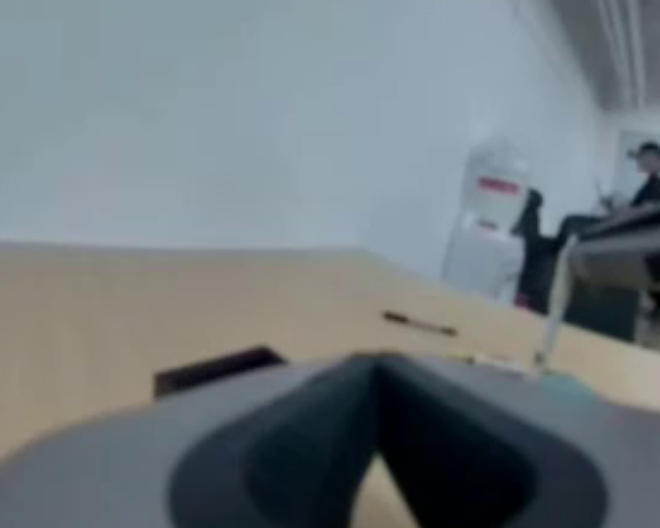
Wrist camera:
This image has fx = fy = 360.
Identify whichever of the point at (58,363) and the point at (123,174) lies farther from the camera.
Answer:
the point at (123,174)
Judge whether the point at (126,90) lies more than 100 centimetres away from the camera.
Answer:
no
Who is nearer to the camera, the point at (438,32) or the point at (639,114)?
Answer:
the point at (438,32)
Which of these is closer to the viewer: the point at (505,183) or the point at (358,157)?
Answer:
the point at (358,157)
